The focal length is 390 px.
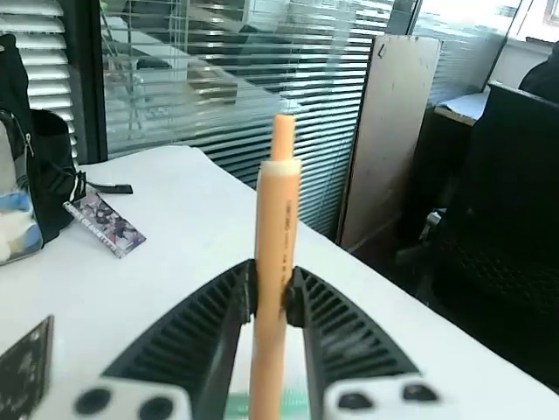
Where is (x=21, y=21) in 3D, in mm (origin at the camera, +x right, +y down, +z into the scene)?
(-373, -264, 547)

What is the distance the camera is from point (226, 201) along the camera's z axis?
0.64 meters

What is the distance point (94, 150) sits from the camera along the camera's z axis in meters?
0.68

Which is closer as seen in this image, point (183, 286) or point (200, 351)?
point (200, 351)

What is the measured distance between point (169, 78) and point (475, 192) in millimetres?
638

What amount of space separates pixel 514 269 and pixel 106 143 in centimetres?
78.1

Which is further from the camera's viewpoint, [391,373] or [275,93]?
[275,93]

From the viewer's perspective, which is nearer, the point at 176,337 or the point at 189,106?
the point at 176,337

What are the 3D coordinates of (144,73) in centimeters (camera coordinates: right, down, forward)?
(-26.2, -25.0, 72.5)

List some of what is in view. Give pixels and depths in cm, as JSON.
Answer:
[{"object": "printed card", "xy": [105, 224], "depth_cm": 50.9}, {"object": "black bag", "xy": [35, 174], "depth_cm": 45.4}]

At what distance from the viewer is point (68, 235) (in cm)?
50.6

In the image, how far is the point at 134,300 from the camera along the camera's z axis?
441mm

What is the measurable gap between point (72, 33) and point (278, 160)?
2.031 ft

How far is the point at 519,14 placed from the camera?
79.45 inches

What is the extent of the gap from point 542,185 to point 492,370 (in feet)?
1.25

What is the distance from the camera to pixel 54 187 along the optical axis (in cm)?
48.3

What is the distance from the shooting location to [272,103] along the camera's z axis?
3.295ft

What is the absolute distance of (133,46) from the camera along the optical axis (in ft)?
2.27
